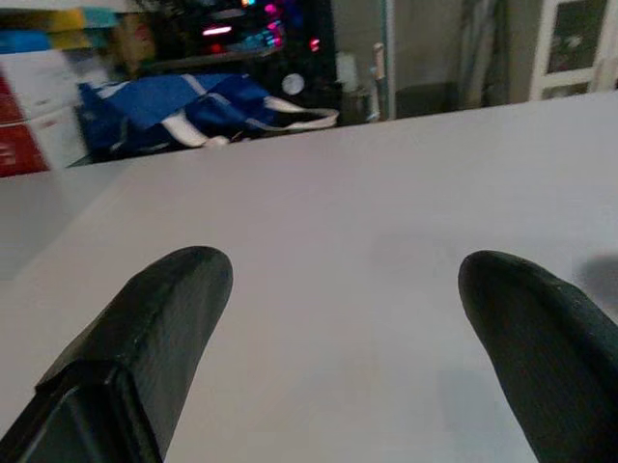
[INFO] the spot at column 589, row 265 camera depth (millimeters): 274
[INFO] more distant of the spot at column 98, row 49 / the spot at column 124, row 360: spot at column 98, row 49
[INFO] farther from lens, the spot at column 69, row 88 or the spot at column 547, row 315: spot at column 69, row 88
